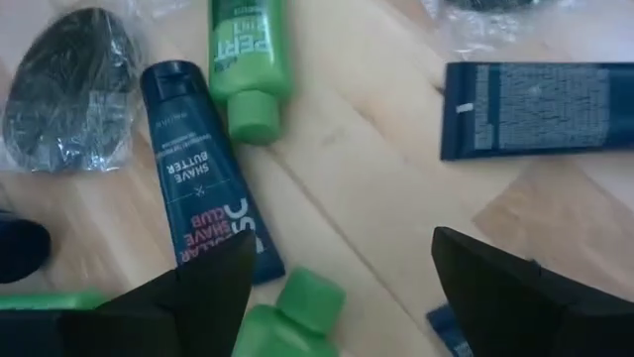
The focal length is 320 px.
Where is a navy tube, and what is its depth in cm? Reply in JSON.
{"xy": [210, 204], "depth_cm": 13.4}
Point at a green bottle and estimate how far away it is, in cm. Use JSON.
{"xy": [250, 60], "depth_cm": 13.8}
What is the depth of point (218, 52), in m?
0.143
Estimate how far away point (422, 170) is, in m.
0.136
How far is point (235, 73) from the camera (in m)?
0.138
